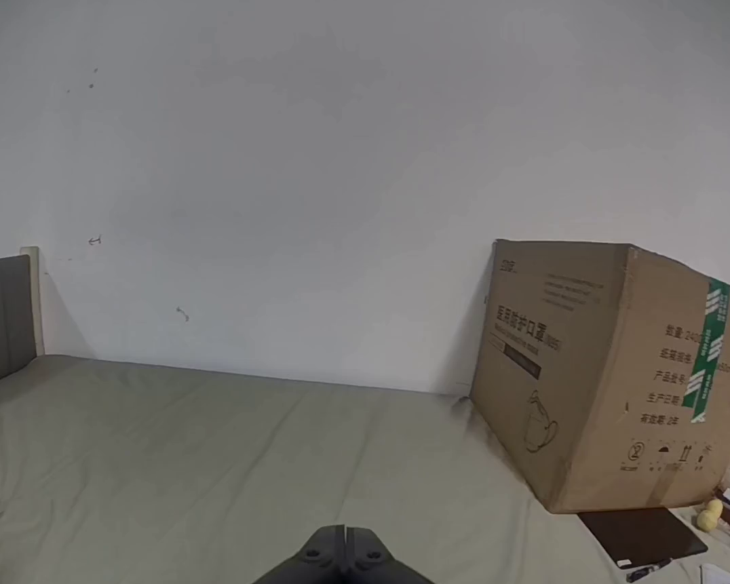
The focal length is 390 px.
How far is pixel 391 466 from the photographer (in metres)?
0.696

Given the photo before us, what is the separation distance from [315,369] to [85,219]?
0.922 m

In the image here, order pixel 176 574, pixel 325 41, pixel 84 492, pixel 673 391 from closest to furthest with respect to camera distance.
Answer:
pixel 176 574 < pixel 84 492 < pixel 673 391 < pixel 325 41

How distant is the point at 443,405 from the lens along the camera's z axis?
106.5 cm

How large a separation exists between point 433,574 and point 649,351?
0.510m

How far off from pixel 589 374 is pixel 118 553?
783 millimetres

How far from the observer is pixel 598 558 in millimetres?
448

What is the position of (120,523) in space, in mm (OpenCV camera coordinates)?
(-355, 318, 409)

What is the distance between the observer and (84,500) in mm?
433

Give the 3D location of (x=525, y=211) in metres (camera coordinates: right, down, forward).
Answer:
(0.490, -0.262, 1.128)

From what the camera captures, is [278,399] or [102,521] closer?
[102,521]

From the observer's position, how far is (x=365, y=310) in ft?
3.758

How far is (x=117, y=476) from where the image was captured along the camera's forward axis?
1.689ft

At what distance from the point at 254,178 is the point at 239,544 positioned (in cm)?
95.8

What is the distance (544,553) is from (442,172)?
988 mm

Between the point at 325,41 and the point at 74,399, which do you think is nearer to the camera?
the point at 74,399

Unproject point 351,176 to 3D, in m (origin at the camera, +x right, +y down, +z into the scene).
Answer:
(-0.035, -0.335, 1.098)

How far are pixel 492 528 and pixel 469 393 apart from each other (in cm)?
66.9

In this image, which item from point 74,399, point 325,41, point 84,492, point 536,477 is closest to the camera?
point 84,492

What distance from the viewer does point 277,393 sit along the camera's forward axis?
100.0 cm

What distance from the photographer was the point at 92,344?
1102 mm

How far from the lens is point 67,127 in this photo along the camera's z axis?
1013mm
